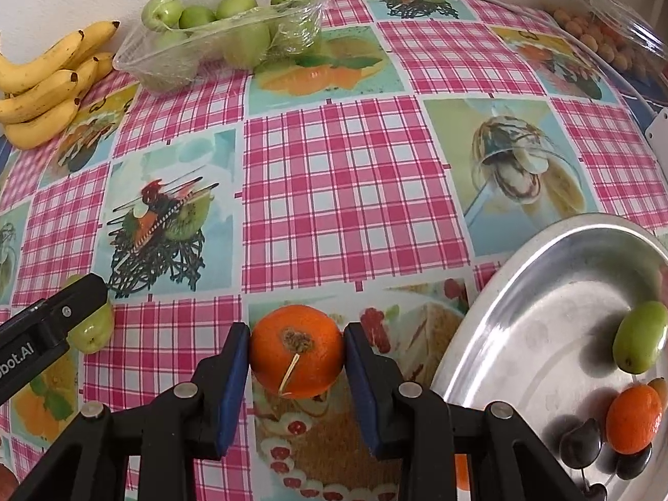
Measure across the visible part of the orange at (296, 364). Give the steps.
True size ≈ 3.5 cm
Opposite edges: (296, 304), (296, 399)
Apparent size = 399 - 304 = 95 px
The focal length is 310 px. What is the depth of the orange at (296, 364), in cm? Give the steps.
Depth = focal length · true size / apparent size = 310 · 3.5 / 95 = 11.4 cm
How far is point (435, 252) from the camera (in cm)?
15.2
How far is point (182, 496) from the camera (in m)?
0.044
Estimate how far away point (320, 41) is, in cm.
23.6
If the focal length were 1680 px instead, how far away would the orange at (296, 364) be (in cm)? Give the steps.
Depth = focal length · true size / apparent size = 1680 · 3.5 / 95 = 61.9 cm
